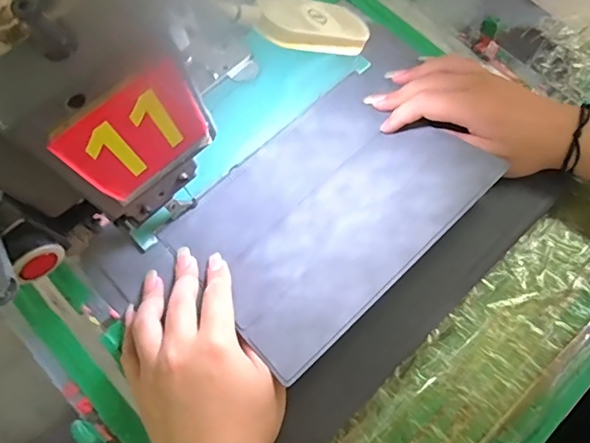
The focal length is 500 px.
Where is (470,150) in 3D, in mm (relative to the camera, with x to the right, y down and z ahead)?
(141, -57, 388)

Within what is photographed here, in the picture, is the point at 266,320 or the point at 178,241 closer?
the point at 266,320

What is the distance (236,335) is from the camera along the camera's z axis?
0.35m

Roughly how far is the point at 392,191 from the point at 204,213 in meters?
0.16

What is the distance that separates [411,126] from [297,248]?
0.477 feet

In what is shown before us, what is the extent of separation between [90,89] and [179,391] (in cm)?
19.3

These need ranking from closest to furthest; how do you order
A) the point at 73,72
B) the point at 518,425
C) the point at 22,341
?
1. the point at 73,72
2. the point at 518,425
3. the point at 22,341

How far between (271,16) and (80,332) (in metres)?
0.29

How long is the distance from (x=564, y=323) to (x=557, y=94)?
0.21 meters

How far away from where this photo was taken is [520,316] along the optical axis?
0.38 m

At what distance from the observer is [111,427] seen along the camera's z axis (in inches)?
15.04

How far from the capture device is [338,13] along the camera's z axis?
0.31 meters

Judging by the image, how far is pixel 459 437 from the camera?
0.36 meters

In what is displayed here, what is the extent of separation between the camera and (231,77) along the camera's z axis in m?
0.47

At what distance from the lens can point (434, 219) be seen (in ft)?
1.20

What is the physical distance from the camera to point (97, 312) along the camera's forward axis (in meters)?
0.41

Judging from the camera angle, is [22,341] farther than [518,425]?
Yes

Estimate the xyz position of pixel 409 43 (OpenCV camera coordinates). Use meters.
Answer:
(0.112, -0.173, 0.479)

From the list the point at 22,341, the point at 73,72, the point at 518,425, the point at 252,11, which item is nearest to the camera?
the point at 73,72

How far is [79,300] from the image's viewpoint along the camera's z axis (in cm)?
41.8

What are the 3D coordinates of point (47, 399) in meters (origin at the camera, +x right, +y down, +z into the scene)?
(-0.185, 0.133, 0.393)

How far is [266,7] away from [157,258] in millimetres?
231

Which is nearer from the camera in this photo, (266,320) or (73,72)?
(73,72)
